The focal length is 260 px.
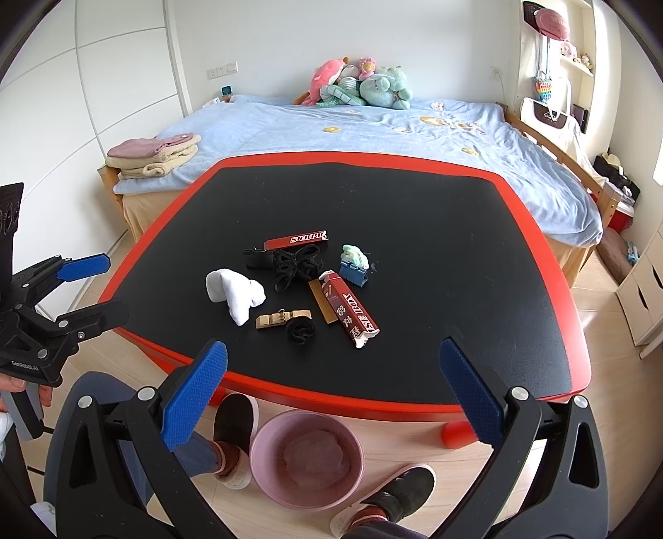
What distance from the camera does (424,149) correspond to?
718 millimetres

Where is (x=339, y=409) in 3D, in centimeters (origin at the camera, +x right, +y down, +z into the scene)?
(0.8, 12.4, 20.2)

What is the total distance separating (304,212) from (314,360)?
241 mm

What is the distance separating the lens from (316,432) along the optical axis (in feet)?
1.76

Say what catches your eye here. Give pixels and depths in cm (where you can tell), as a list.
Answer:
- worktop (456, 231): 34.1 cm
- long box (350, 312): 24.4 cm
- rolled sock (235, 292): 24.1 cm
- tangled cord (297, 263)
- bed (373, 136): 80.4 cm
- bin (307, 458): 49.0 cm

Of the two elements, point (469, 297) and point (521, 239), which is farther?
point (521, 239)

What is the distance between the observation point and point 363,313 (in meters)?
0.24

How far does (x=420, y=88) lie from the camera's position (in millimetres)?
1213

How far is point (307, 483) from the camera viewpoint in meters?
0.44

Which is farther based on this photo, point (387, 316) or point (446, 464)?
point (446, 464)

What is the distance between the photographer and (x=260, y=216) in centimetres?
39.5

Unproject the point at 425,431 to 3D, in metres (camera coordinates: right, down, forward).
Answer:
(0.245, 0.422, 0.531)

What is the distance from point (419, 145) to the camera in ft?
2.44

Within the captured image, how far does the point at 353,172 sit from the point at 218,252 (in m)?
0.29

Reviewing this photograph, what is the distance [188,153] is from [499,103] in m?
1.75

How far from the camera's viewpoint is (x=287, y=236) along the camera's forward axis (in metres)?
0.33

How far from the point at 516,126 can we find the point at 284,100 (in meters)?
1.43

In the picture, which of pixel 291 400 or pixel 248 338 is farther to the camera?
pixel 248 338
